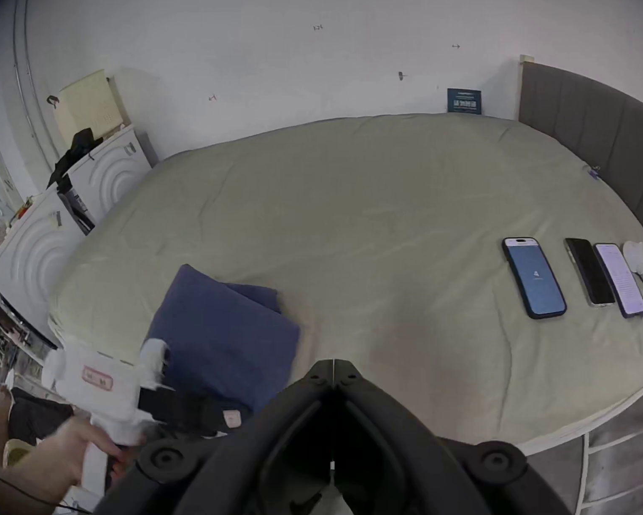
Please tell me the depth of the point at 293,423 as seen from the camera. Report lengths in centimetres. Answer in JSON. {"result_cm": 6.4}
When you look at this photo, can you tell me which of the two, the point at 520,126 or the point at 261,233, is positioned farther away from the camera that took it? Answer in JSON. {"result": "point at 520,126"}
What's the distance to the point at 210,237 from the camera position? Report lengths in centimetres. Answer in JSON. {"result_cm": 48.4}
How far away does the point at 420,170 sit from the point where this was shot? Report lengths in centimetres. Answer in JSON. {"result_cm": 51.0}
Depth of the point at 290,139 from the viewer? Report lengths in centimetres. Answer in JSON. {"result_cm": 86.8}
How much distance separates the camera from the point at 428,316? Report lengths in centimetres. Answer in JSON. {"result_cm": 27.4}
